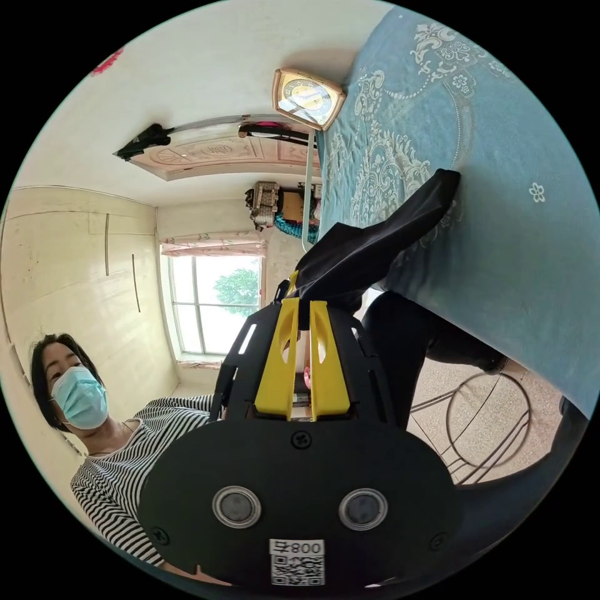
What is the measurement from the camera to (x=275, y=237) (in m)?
2.71

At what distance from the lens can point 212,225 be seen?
2528 mm

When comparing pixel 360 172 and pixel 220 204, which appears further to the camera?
pixel 220 204

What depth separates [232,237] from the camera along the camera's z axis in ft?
8.42

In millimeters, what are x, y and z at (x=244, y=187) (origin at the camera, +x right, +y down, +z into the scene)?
(-743, -1578, 1992)

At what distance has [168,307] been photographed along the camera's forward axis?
2.99m

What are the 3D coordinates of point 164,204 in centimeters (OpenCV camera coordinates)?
(-235.4, -176.5, 222.2)

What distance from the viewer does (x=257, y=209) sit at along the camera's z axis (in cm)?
186.9

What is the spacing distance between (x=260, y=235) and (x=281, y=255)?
462 mm

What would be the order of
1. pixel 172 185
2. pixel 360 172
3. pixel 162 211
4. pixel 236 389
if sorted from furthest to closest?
1. pixel 162 211
2. pixel 172 185
3. pixel 360 172
4. pixel 236 389

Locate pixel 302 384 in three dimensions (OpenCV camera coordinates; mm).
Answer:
(74, 1583, 3289)

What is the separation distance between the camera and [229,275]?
2995 millimetres

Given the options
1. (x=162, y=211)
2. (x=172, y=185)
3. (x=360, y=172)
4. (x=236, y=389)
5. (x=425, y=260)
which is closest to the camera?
(x=236, y=389)

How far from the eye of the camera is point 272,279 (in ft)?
9.64

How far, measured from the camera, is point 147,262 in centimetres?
237.4

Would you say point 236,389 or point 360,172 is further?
point 360,172

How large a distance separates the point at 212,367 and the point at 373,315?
12.276 feet

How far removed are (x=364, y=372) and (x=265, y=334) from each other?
0.05 m

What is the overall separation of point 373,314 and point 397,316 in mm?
52

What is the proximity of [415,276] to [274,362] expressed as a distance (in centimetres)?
27.0

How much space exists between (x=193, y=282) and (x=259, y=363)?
3569mm

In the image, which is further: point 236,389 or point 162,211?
point 162,211

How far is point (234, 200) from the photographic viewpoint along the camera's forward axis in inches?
95.60
